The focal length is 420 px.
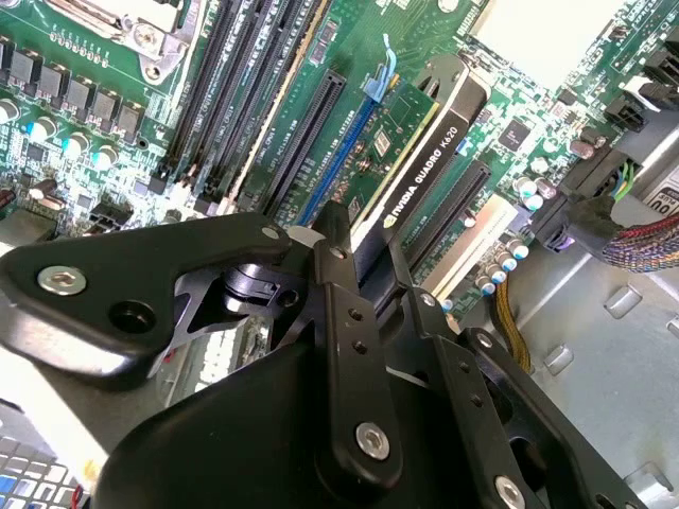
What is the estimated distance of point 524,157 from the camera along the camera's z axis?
203mm

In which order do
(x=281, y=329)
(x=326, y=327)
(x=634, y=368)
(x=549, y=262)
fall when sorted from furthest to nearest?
(x=549, y=262) > (x=634, y=368) > (x=281, y=329) > (x=326, y=327)

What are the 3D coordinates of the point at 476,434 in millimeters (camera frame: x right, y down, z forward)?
(25, 32, 75)

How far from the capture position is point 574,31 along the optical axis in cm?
17.1

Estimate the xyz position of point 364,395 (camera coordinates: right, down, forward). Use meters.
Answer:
(0.004, 0.024, 0.071)

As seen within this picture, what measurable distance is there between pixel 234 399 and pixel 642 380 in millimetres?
163

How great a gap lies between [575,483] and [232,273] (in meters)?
0.083

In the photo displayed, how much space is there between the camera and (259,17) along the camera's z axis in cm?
16.5

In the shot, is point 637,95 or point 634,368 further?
point 637,95

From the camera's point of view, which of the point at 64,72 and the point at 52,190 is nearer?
the point at 64,72

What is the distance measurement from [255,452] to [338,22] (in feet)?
0.538

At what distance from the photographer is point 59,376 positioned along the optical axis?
2.43 inches

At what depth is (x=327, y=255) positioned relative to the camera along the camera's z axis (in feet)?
0.375

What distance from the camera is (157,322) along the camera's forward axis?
6.8cm

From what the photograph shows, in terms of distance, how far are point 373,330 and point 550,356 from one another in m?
0.146

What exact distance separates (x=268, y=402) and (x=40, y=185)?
18.1cm

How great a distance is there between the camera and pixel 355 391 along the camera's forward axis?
0.071 metres

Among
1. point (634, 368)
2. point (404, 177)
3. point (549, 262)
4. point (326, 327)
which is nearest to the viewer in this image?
point (326, 327)

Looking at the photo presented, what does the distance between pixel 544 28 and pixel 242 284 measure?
0.162 m

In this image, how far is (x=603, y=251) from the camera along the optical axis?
0.153 m

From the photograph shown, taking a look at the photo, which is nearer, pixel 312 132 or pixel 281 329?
pixel 281 329

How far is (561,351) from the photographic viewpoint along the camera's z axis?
0.194 meters

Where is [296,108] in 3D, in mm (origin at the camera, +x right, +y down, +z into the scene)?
(-18, -64, 185)
